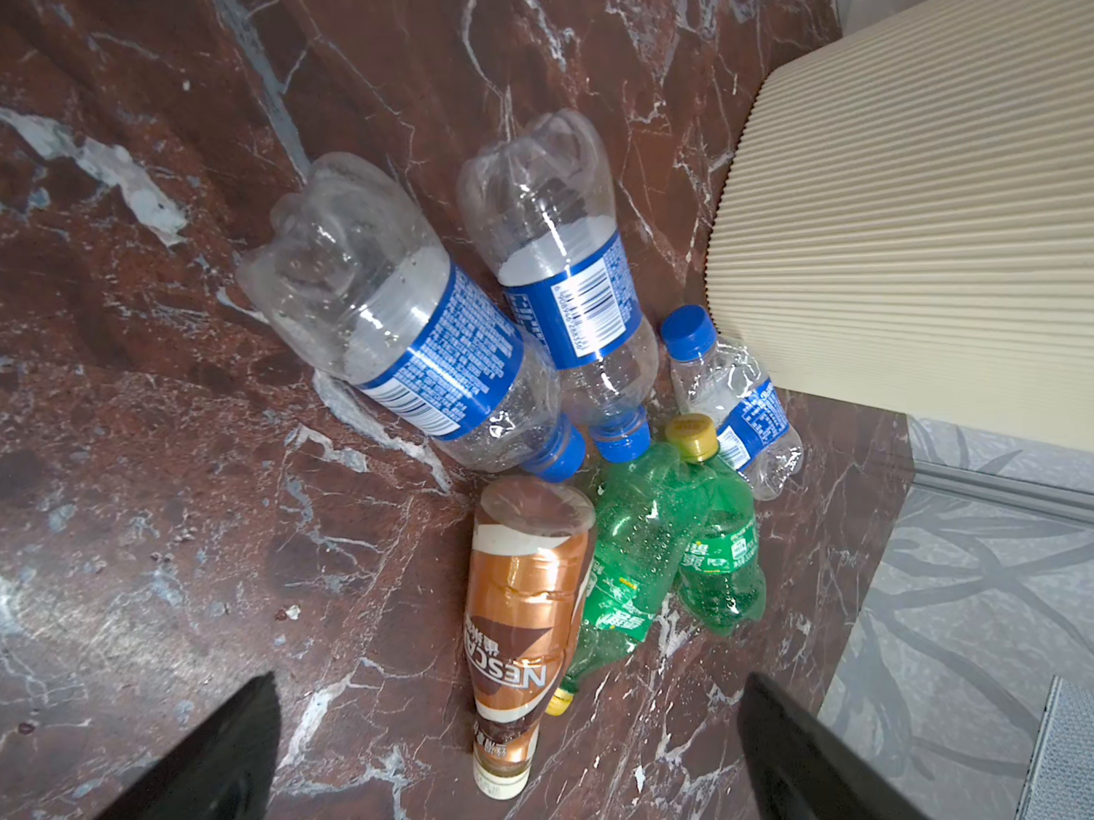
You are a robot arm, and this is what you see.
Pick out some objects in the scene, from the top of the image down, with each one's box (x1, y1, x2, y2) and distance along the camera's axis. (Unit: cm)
- clear plastic bottle: [458, 109, 659, 462]; 18.3 cm
- clear plastic bottle: [237, 153, 585, 481]; 14.0 cm
- clear plastic bottle: [661, 305, 803, 501]; 32.4 cm
- green plastic bottle: [665, 414, 766, 636]; 33.3 cm
- green plastic bottle: [547, 443, 706, 715]; 26.8 cm
- brown Nescafe bottle: [464, 476, 595, 800]; 20.9 cm

